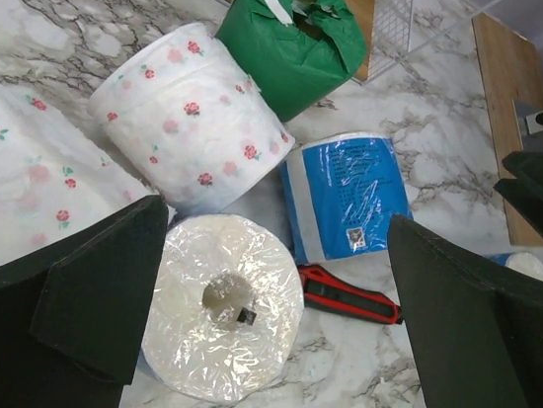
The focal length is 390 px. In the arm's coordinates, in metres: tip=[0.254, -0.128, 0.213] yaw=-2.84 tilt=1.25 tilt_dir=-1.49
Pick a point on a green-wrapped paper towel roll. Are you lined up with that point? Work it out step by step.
Green-wrapped paper towel roll: pixel (290, 32)
Going straight down, the gripper lands at: (188, 250)
Gap right in the picture ≈ 0.062 m
Gap up in the picture ≈ 0.169 m
Picture right, in the arm's axes = (cos(yaw), sin(yaw)) = (cos(-2.84), sin(-2.84)) = (-0.955, -0.297)
Picture up, in the arm's axes = (-sin(yaw), cos(yaw)) = (0.297, -0.955)
Move = gap right · picture right + gap up · picture up = 0.062 · (-0.955, -0.297) + 0.169 · (0.297, -0.955) = (-0.009, -0.180) m
Goal = tip + move = (0.254, -0.128) + (-0.009, -0.180) = (0.245, -0.308) m
Length of the move = √((-0.009)² + (-0.180)²) = 0.180 m
Lined up (within 0.02 m)? 0.180 ≥ 0.02, so no
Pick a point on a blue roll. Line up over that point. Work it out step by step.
Blue roll: pixel (343, 185)
Going straight down, the gripper lands at: (188, 250)
Gap right in the picture ≈ 0.129 m
Gap up in the picture ≈ 0.062 m
Picture right, in the arm's axes = (cos(yaw), sin(yaw)) = (cos(-2.84), sin(-2.84)) = (-0.955, -0.297)
Picture up, in the arm's axes = (-sin(yaw), cos(yaw)) = (0.297, -0.955)
Move = gap right · picture right + gap up · picture up = 0.129 · (-0.955, -0.297) + 0.062 · (0.297, -0.955) = (-0.105, -0.098) m
Goal = tip + move = (0.254, -0.128) + (-0.105, -0.098) = (0.149, -0.226) m
Length of the move = √((-0.105)² + (-0.098)²) = 0.144 m
Already lined up (within 0.02 m)? 0.144 ≥ 0.02, so no
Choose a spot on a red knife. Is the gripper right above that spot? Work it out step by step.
Red knife: pixel (328, 293)
Going straight down, the gripper lands at: (188, 250)
Gap right in the picture ≈ 0.173 m
Gap up in the picture ≈ -0.021 m
Picture right, in the arm's axes = (cos(yaw), sin(yaw)) = (cos(-2.84), sin(-2.84)) = (-0.955, -0.297)
Picture up, in the arm's axes = (-sin(yaw), cos(yaw)) = (0.297, -0.955)
Move = gap right · picture right + gap up · picture up = 0.173 · (-0.955, -0.297) + (-0.021) · (0.297, -0.955) = (-0.171, -0.031) m
Goal = tip + move = (0.254, -0.128) + (-0.171, -0.031) = (0.083, -0.159) m
Length of the move = √((-0.171)² + (-0.031)²) = 0.174 m
Lined up (within 0.02 m)? 0.174 ≥ 0.02, so no
